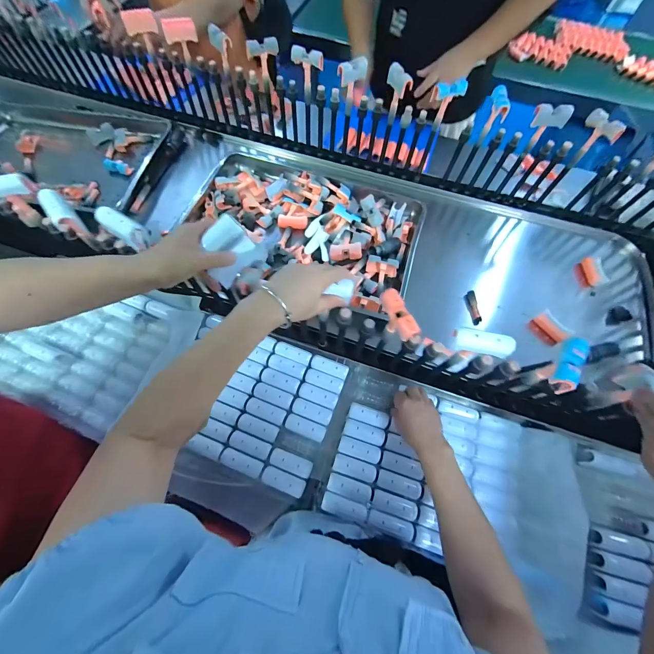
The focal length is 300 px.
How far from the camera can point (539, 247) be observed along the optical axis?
1004 millimetres

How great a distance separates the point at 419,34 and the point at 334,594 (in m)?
1.173

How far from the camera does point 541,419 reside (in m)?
0.621

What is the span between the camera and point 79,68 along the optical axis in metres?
0.916

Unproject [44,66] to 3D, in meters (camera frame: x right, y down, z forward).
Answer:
(-0.897, -0.825, 0.938)

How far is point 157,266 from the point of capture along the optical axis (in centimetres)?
35.3

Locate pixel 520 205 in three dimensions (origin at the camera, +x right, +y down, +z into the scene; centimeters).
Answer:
(55.0, -34.5, 84.1)

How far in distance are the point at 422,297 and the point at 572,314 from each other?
46.7 cm

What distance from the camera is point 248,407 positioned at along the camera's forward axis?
1.819ft

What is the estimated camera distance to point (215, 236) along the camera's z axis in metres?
0.389

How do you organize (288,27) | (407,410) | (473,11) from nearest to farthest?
(407,410) < (473,11) < (288,27)

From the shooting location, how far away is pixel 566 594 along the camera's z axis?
17.84 inches

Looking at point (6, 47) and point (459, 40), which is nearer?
point (459, 40)

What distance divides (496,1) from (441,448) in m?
1.013

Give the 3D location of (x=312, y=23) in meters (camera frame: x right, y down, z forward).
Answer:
(-0.072, -1.545, 1.508)

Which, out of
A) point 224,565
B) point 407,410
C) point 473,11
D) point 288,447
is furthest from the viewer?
point 473,11

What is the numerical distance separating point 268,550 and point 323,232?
66.4 centimetres

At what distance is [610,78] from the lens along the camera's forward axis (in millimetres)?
1321

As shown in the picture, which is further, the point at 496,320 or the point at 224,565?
the point at 496,320

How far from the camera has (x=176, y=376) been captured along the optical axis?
0.313 metres

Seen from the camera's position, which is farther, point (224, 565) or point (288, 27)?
point (288, 27)

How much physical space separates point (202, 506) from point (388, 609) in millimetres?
457

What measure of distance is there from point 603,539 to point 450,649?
460mm
